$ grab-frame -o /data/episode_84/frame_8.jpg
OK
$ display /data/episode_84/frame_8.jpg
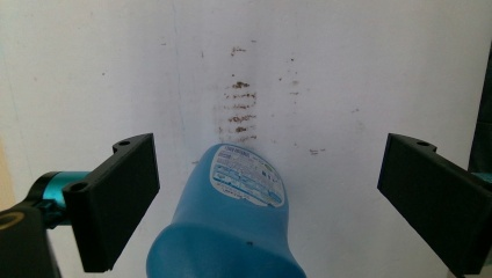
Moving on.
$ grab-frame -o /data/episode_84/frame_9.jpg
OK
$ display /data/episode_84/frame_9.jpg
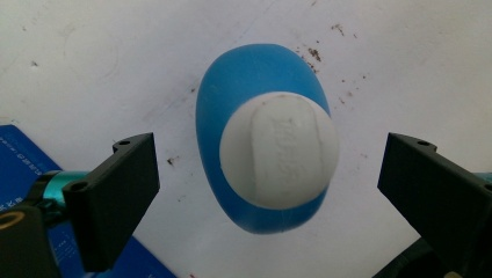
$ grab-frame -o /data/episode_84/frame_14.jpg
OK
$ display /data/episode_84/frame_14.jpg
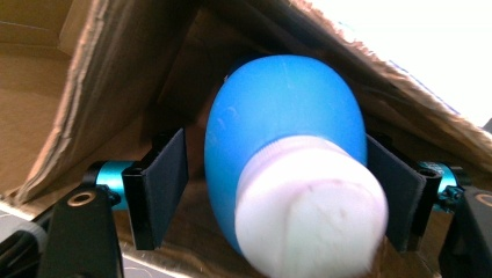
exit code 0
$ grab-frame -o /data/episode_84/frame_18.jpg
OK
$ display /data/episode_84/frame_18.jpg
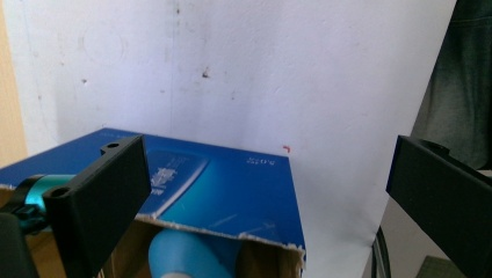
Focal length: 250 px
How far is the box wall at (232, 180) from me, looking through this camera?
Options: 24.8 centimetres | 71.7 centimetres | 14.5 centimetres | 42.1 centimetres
24.8 centimetres
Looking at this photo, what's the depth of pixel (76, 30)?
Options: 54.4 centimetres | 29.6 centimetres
29.6 centimetres
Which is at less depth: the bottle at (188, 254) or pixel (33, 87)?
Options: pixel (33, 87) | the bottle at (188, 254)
the bottle at (188, 254)
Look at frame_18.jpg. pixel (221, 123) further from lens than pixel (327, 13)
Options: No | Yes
Yes
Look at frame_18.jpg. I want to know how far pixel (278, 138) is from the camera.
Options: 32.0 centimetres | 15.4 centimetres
32.0 centimetres
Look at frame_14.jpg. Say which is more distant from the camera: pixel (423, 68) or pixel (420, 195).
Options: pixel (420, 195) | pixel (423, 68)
pixel (423, 68)
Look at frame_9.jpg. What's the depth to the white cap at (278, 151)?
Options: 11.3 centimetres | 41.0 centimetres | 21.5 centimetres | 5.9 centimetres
5.9 centimetres
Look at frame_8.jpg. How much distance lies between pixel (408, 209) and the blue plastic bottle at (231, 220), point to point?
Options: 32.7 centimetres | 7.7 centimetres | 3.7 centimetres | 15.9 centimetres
7.7 centimetres
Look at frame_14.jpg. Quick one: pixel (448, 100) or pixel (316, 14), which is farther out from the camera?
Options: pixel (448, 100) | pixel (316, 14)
pixel (448, 100)
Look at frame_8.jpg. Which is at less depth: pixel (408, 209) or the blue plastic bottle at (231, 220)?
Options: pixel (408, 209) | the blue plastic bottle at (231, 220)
pixel (408, 209)
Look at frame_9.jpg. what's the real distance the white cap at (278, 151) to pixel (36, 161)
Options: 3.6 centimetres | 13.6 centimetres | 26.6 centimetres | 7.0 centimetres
26.6 centimetres
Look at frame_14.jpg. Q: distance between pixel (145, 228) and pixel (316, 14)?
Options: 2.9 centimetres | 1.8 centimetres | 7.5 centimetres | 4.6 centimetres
7.5 centimetres
